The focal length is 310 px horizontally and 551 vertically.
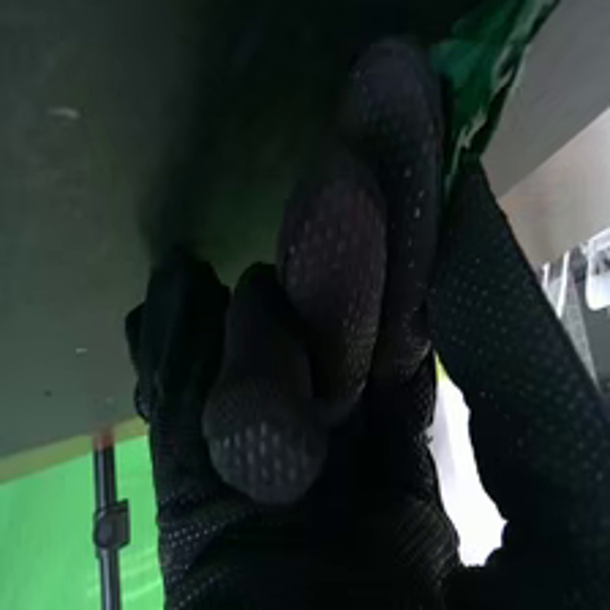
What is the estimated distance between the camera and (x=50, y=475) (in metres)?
0.96

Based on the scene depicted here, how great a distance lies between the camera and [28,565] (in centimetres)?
90.1

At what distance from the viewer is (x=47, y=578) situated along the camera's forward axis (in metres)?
0.92

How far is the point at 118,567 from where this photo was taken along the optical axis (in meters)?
0.36

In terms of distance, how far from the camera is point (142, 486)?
3.449 feet

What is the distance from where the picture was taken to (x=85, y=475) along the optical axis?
39.12 inches

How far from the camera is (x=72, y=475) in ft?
3.21

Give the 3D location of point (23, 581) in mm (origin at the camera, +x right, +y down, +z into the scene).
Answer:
(-827, 455, 891)

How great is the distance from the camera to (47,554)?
3.029ft

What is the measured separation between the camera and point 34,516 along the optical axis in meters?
0.92
